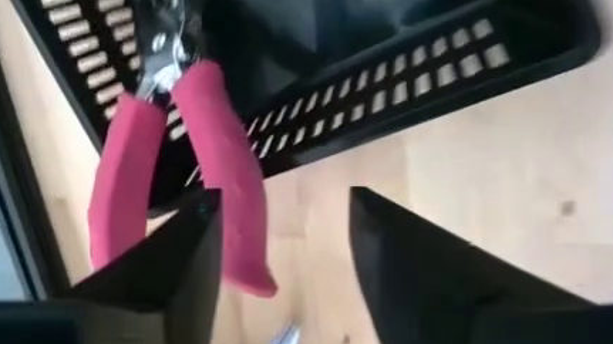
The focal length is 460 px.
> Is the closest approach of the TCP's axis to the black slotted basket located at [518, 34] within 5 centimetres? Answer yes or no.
no
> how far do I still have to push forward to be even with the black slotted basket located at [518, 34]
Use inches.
Looks like 1.7 inches.
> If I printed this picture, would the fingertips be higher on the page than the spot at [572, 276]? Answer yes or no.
Yes.
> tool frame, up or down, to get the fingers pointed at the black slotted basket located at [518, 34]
Go up.
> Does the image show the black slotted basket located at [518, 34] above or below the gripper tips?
The black slotted basket located at [518, 34] appears above the gripper tips in the image.
